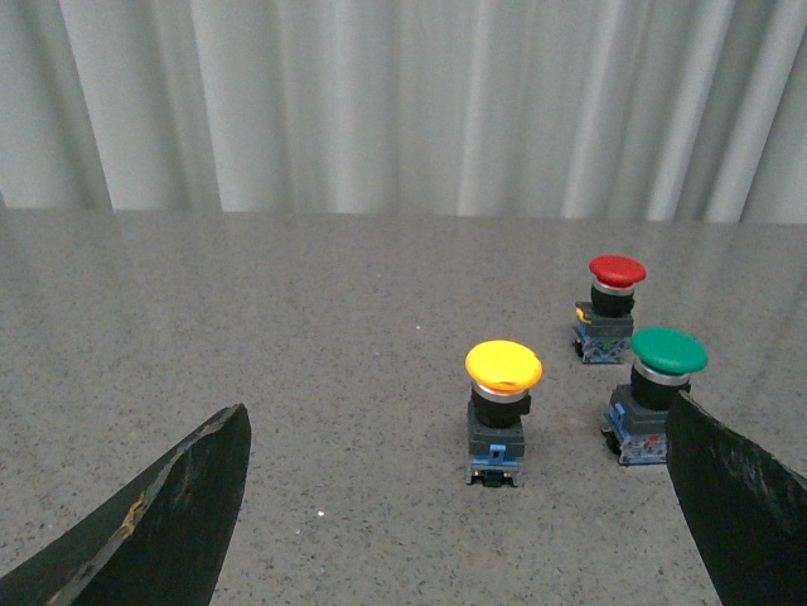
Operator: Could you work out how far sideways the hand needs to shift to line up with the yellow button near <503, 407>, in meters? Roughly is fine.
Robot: Roughly 0.04 m right for the yellow button near <503, 407>.
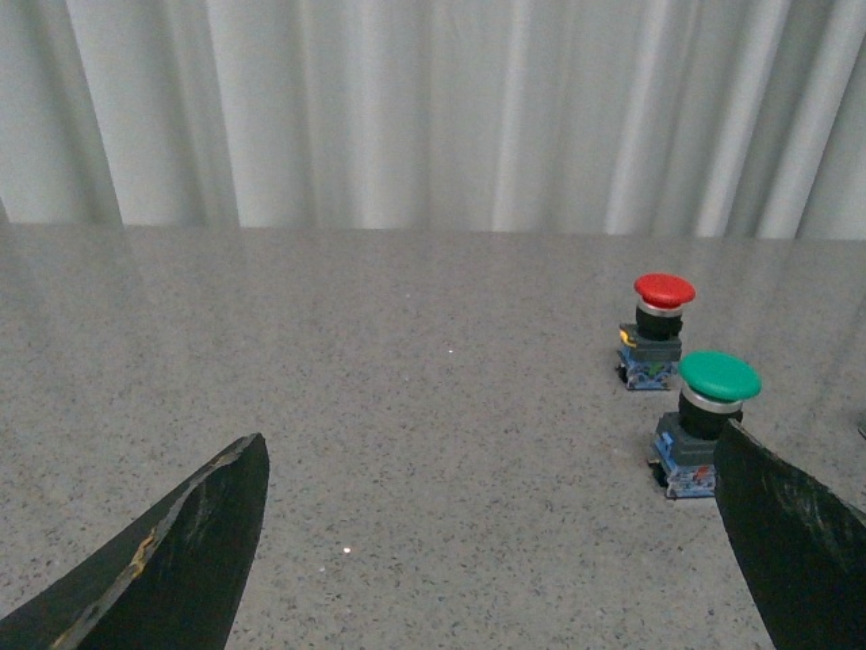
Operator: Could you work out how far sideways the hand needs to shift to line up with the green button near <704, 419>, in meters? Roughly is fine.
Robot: Roughly 0.13 m right for the green button near <704, 419>.
